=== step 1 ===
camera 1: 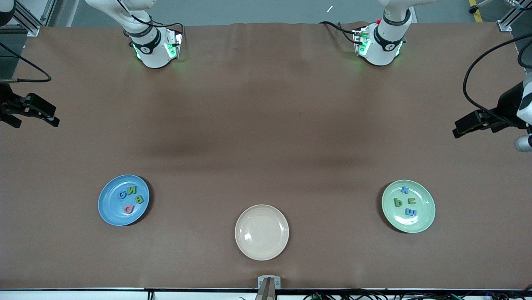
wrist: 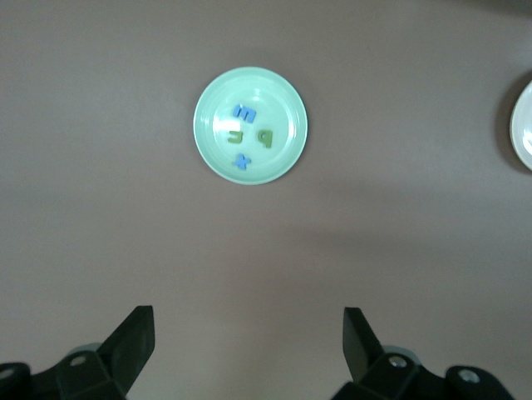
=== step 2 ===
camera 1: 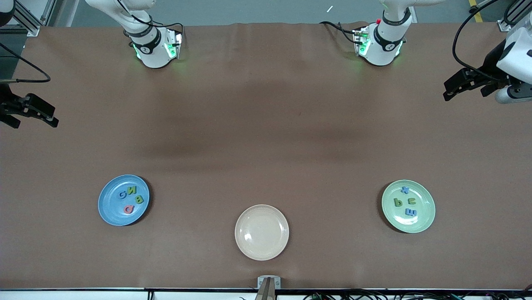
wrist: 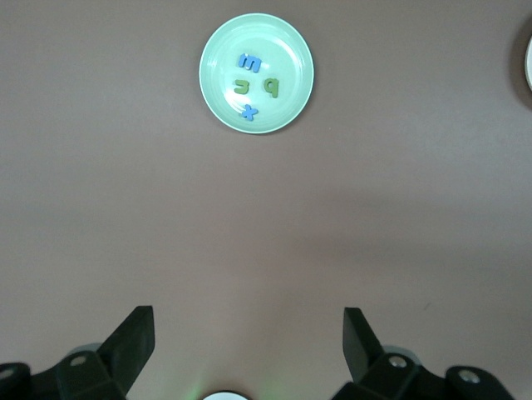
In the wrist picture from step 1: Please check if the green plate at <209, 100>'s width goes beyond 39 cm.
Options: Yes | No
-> No
